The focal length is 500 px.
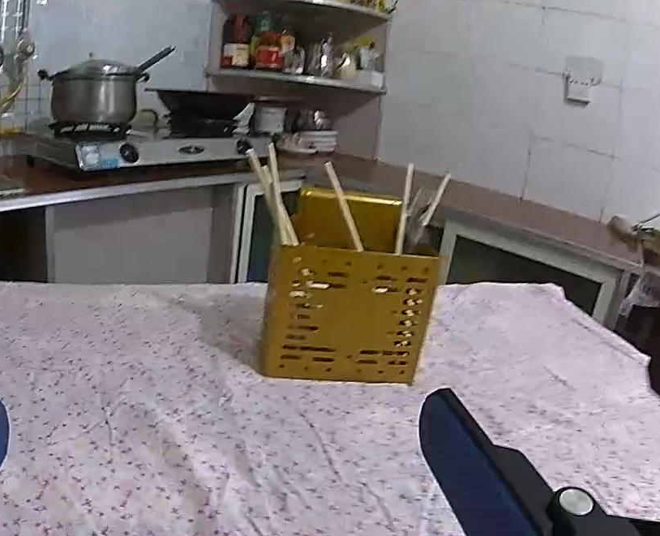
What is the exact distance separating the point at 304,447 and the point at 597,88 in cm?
174.0

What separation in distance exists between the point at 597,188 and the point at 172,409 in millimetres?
1737

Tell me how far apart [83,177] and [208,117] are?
52.5 cm

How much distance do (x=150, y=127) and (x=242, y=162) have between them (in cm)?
39.0

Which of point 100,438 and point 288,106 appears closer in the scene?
point 100,438

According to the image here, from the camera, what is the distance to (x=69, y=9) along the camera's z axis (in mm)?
1313

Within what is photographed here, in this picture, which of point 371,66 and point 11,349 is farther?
point 371,66

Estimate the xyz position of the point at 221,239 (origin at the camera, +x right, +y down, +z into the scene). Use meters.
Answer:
(-0.324, -0.086, 1.480)

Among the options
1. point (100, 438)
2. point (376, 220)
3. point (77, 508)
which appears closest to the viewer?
point (77, 508)

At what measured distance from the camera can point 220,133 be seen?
1.518 meters

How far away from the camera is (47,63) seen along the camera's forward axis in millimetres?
1315

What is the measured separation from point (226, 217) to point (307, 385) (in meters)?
1.073

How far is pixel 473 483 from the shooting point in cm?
9.1

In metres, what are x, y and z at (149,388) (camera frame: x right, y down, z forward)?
(-0.150, 0.104, 0.398)

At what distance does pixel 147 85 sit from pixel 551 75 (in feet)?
4.961

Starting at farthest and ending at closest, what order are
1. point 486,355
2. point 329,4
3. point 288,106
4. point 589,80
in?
point 288,106 → point 329,4 → point 589,80 → point 486,355

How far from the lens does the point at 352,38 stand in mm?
2018

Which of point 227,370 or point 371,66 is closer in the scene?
point 227,370

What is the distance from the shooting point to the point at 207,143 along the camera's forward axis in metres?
1.363

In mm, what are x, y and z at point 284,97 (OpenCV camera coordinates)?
(-185, -761, 2156)

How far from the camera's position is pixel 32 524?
0.766ft

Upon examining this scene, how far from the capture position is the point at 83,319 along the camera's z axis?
0.479 m

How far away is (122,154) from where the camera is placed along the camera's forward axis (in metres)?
1.125
